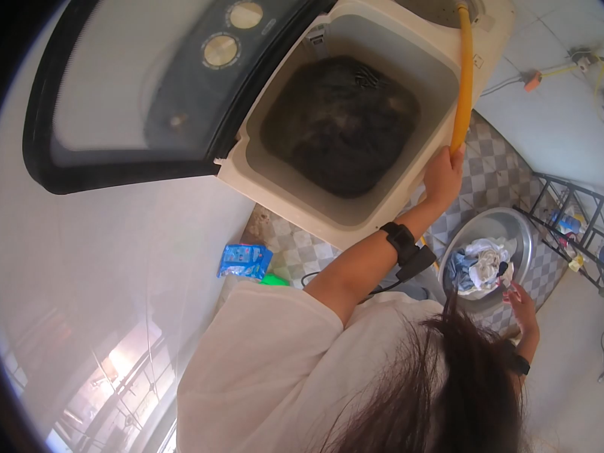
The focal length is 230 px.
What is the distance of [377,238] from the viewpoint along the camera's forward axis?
0.340 metres

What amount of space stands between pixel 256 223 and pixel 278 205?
1024 mm

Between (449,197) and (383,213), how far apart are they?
132 mm

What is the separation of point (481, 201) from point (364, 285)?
1.307 meters

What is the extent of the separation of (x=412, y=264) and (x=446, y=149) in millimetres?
223

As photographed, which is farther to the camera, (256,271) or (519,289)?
(256,271)

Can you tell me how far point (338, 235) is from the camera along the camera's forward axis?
44.0 cm

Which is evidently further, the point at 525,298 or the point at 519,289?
the point at 519,289

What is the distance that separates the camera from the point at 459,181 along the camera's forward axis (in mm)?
326

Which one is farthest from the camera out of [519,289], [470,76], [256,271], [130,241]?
[256,271]

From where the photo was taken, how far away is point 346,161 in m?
0.715

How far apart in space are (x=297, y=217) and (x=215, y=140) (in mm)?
219

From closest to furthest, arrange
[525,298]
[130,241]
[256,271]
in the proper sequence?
[525,298] → [130,241] → [256,271]

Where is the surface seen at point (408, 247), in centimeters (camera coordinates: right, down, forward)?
(16.2, 3.2, 32.9)

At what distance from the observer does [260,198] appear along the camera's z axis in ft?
1.445

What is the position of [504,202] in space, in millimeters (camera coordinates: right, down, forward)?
(1276, -169, 1062)

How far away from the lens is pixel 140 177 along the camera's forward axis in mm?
382

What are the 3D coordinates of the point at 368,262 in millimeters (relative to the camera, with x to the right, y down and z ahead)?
(97, 53, 326)

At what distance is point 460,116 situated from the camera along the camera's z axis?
0.310 metres

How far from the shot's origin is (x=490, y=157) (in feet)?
3.294

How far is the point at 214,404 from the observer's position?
0.359 ft

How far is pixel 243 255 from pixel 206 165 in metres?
0.994

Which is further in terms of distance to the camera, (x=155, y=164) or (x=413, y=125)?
(x=413, y=125)
